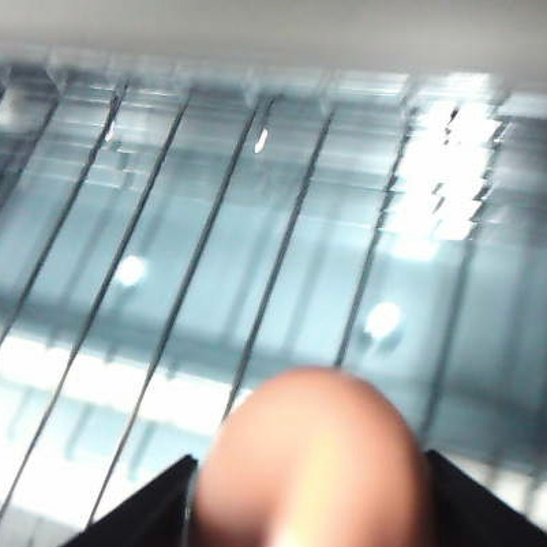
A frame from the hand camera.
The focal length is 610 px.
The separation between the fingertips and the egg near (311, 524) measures 3 cm.
